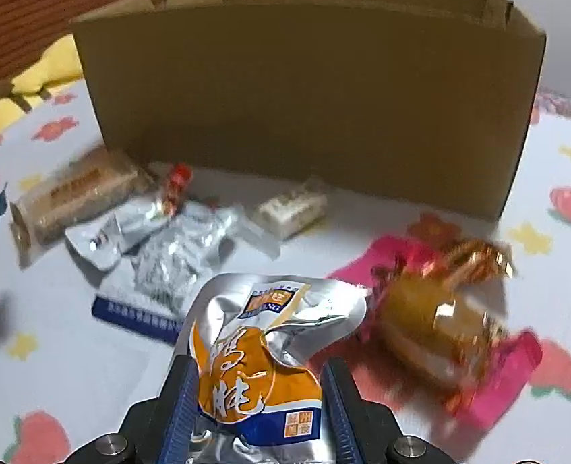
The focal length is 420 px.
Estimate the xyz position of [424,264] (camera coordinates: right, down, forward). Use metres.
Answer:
(0.068, 0.015, 0.195)

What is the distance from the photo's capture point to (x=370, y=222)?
0.24 m

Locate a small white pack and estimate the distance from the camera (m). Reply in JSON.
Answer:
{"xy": [290, 211], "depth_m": 0.233}

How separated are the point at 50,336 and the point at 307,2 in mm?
220

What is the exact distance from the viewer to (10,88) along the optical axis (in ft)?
1.99

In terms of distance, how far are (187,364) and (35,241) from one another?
188 mm

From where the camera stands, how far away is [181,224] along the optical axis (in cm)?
22.1

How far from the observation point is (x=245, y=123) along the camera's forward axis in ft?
0.85

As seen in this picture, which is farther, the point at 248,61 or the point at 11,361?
the point at 248,61

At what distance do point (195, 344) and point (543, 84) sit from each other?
2.27m

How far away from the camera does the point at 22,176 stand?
318 millimetres

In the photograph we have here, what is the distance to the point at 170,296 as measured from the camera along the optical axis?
19.4cm

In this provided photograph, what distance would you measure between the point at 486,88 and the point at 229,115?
0.515 feet

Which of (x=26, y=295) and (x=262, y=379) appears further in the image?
(x=26, y=295)

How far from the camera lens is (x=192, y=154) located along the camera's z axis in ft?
0.96

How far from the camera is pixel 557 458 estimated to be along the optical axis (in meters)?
0.13

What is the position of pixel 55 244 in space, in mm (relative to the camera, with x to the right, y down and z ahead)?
(-150, 6, 243)

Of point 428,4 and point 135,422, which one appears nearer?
point 135,422

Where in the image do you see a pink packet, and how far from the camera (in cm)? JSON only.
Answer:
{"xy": [505, 366], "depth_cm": 14.9}
